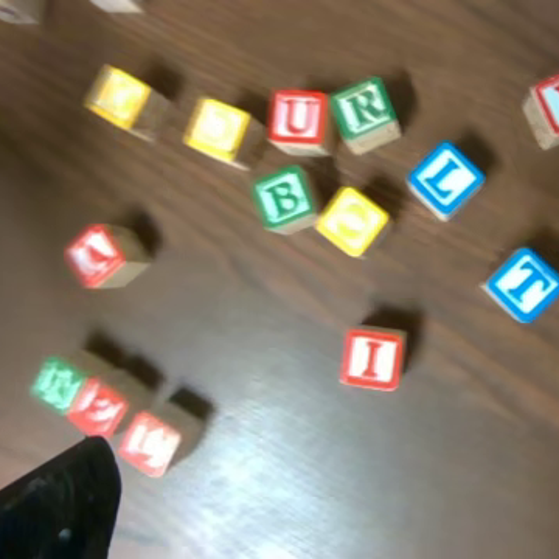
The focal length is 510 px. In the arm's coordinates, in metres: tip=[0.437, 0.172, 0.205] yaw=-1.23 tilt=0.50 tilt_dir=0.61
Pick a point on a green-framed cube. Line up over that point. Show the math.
Green-framed cube: pixel (284, 196)
Spot straight below the gripper: (410, 355)
Offset right in the picture ≈ -0.069 m
Offset up in the picture ≈ 0.092 m
Picture right, in the arm's axes = (cos(yaw), sin(yaw)) = (cos(-1.23), sin(-1.23)) = (0.334, -0.942)
Picture up, in the arm's axes = (-sin(yaw), cos(yaw)) = (0.942, 0.334)
Move = offset right × picture right + offset up × picture up = -0.069 × (0.334, -0.942) + 0.092 × (0.942, 0.334) = (0.064, 0.096) m
New position = tip + move = (0.437, 0.172) + (0.064, 0.096) = (0.501, 0.268) m
Distance to move = √(0.064² + 0.096²) = 0.115 m
Already lined up (within 0.02 m)? 0.115 ≥ 0.02, so no
